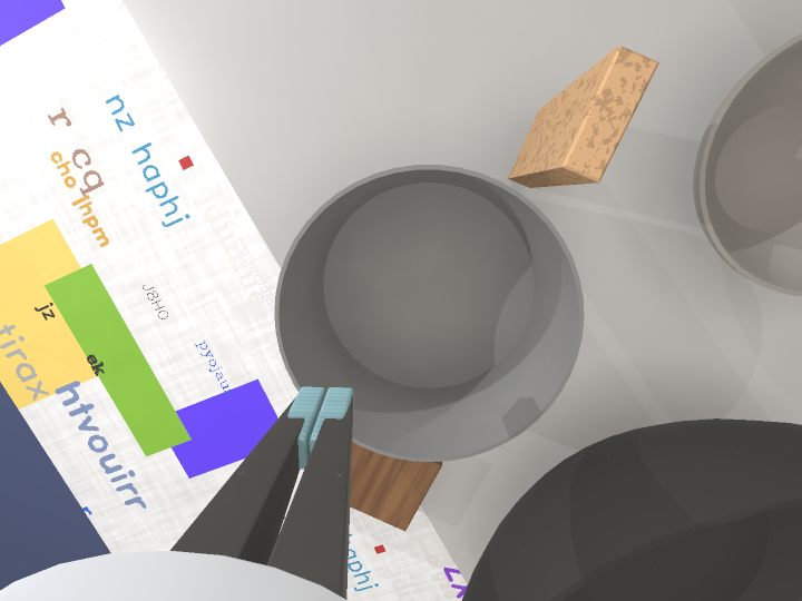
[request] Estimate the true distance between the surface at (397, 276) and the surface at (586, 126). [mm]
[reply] 125 millimetres
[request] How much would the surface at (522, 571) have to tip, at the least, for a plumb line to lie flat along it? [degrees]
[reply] 4°
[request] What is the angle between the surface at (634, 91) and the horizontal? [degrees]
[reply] 1°
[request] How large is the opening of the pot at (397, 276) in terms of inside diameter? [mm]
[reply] 117 millimetres
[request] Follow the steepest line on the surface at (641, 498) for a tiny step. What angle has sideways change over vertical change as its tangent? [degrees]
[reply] 4°
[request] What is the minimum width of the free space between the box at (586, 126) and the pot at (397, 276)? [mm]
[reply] 10 millimetres
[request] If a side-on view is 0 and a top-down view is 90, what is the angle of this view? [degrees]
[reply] 76°
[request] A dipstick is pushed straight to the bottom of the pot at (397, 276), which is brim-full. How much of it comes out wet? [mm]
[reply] 64 millimetres
